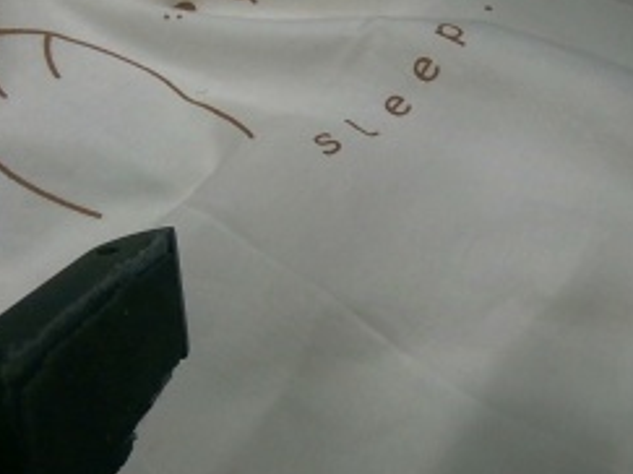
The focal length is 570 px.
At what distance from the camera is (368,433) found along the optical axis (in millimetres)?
128

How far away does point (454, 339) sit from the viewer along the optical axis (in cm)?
13.8

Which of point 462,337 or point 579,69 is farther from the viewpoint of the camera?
point 579,69

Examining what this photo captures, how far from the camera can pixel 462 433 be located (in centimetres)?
12.6

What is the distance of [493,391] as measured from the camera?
130mm

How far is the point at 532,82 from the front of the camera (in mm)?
179

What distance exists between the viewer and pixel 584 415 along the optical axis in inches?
4.98

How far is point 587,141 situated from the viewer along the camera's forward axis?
0.544 ft

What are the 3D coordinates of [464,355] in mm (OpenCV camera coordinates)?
(36, 29, 136)

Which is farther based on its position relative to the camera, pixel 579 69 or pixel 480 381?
pixel 579 69

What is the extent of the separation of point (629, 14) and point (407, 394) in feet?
0.552

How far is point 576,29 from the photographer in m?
0.191

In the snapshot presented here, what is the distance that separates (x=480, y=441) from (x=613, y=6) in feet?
0.562

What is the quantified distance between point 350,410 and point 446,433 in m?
0.023

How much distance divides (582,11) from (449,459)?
16.9 centimetres

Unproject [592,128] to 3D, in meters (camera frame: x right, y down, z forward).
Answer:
(0.088, -0.034, 0.168)

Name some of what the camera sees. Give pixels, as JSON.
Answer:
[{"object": "cloth", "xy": [444, 222]}]
